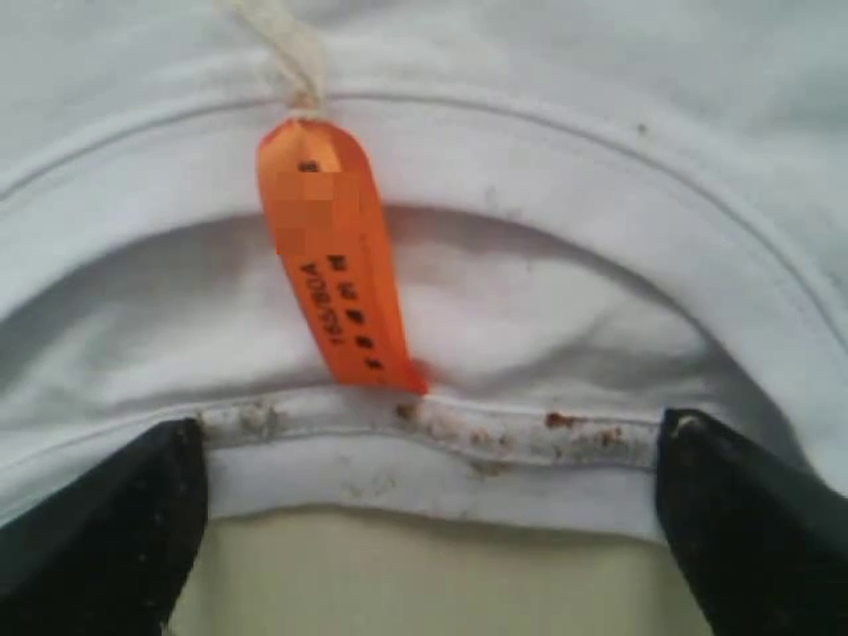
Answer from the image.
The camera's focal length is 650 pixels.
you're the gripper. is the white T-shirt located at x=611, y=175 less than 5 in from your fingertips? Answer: yes
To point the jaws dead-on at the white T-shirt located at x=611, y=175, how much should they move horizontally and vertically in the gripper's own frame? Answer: Move the gripper 1.2 in right and 2.0 in up.
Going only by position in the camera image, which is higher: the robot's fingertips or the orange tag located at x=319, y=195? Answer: The orange tag located at x=319, y=195 is higher in the camera image.
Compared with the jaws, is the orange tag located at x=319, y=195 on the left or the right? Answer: Confirmed: left.
